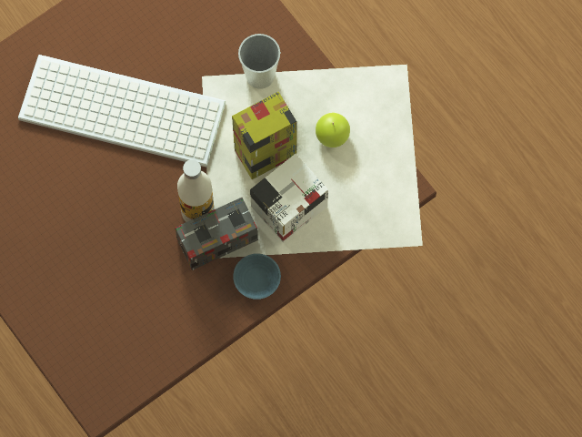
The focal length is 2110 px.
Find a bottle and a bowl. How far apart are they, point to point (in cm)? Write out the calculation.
Bottle: at (195, 191), depth ≈ 365.2 cm
Bowl: at (256, 276), depth ≈ 377.2 cm
Gap in the image plane ≈ 18.3 cm
Depth gap = 377.2 - 365.2 = 12.0 cm
Distance = √(gap in the image plane² + depth gap²) = √(18.3² + 12.0²) = 21.9 cm
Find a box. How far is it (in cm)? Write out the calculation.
Pixel: (216, 233)
Edge pixels: (182, 249), (251, 217)
Apparent size = √((251 - 182)² + (249 - 217)²) = 76 px
True size ≈ 13.4 cm
Distance = focal length · true size / apparent size = 2110 · 13.4 / 76 = 372.0 cm
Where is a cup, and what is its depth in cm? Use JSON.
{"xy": [259, 59], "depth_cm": 388.9}
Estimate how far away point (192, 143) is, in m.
3.837
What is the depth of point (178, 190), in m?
3.678
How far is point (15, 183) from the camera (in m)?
3.832
